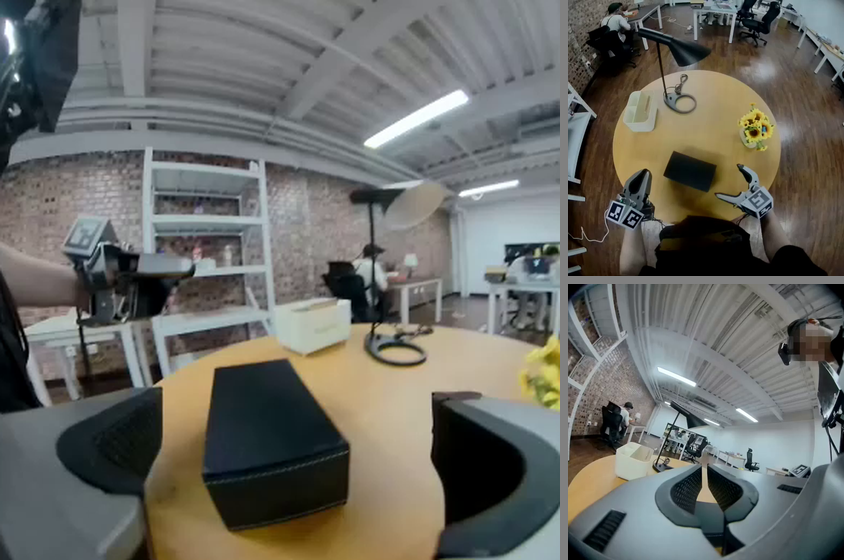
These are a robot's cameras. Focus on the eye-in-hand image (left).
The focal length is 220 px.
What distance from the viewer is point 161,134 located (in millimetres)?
2000

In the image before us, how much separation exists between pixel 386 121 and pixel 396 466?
140.80 inches

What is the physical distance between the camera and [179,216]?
1.487 metres

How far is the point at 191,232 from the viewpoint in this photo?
208.9 centimetres

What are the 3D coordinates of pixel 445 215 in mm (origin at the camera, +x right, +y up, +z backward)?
(4327, 1762, -4761)

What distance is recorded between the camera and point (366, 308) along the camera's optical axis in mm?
2056

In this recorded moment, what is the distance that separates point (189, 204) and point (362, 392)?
2.302 m

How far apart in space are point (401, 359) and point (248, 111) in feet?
7.833

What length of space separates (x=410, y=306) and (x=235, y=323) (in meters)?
3.648

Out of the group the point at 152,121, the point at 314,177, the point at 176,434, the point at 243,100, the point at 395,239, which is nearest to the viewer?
the point at 176,434

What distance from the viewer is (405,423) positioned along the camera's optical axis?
247 mm

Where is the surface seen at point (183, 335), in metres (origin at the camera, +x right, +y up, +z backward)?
(-0.947, -0.541, -2.005)

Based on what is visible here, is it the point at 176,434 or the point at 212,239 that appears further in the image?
the point at 212,239

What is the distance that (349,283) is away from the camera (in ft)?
6.588

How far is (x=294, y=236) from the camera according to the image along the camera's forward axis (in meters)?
2.656

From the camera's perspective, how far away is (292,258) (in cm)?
262.4

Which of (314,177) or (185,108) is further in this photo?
(314,177)

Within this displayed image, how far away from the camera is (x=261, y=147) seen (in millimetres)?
2493

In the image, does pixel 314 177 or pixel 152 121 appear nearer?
pixel 152 121

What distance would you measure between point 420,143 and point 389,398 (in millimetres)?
3868

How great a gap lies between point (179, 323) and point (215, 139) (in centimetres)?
207.8

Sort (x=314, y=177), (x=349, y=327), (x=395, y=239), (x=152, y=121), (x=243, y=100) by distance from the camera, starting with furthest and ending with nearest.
(x=395, y=239) → (x=314, y=177) → (x=243, y=100) → (x=152, y=121) → (x=349, y=327)

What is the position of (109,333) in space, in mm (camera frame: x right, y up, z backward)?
(-1100, -331, -1196)
